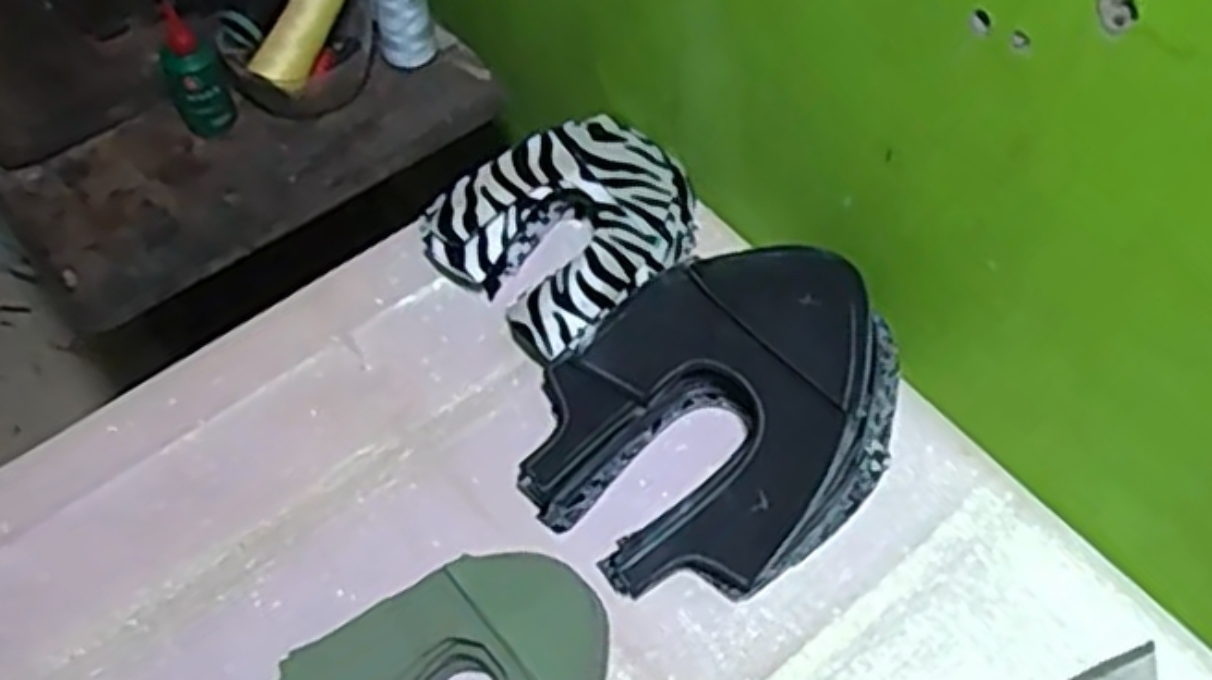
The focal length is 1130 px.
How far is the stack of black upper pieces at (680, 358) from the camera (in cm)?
71.6
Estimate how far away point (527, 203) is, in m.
0.777
